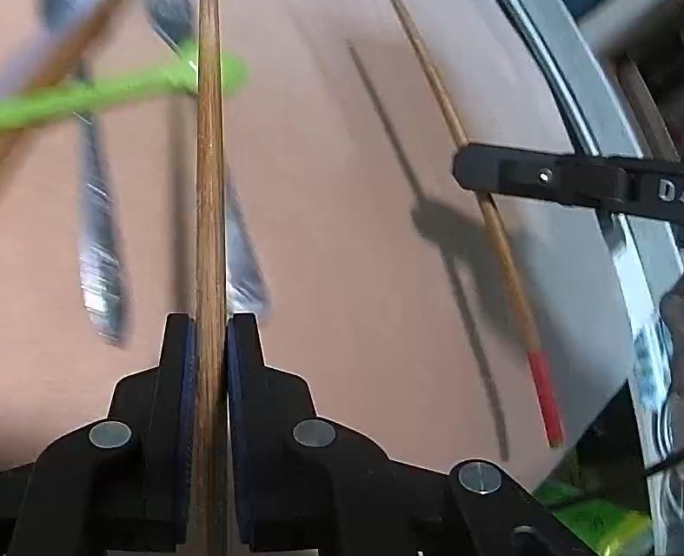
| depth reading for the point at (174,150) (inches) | 7.7 |
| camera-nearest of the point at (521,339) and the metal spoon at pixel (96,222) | metal spoon at pixel (96,222) |
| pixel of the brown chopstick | (209,153) |
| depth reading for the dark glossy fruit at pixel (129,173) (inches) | No dark glossy fruit in this image. |
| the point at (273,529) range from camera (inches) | 2.7 |
